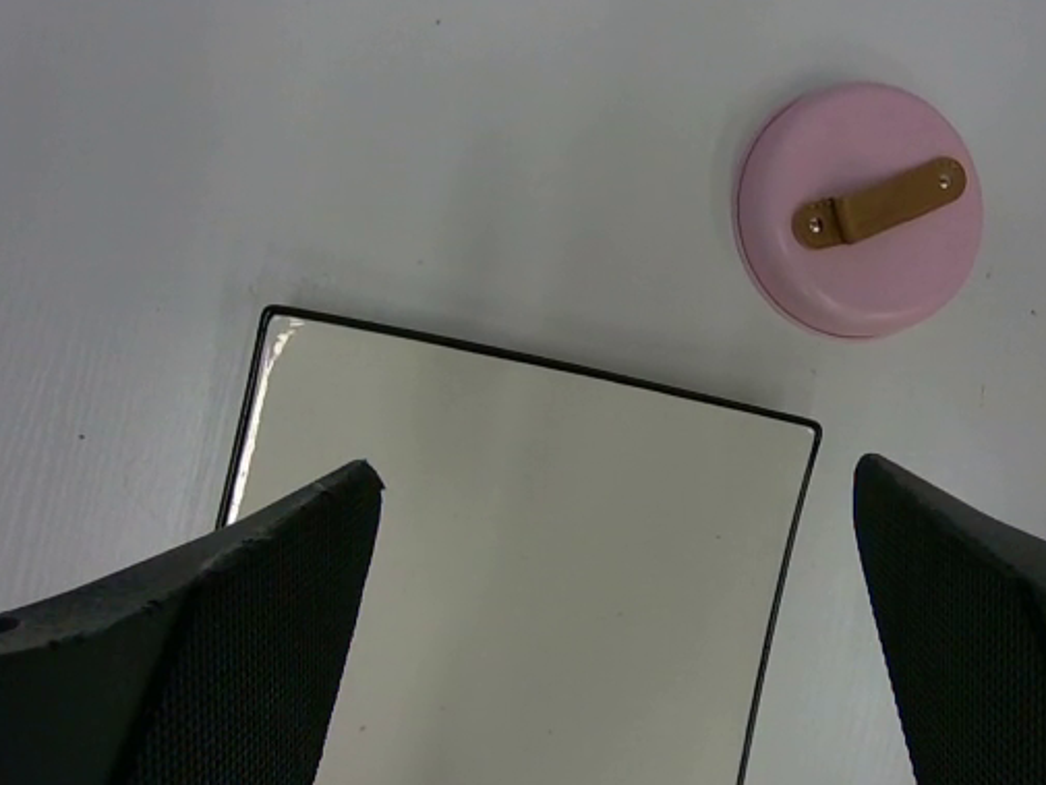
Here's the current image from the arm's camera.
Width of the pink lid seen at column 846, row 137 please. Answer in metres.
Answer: about 0.107 m
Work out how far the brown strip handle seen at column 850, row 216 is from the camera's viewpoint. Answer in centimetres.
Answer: about 31.7 cm
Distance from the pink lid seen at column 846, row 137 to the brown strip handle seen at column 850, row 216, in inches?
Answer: about 1.5 in
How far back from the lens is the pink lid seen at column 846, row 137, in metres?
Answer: about 0.330 m
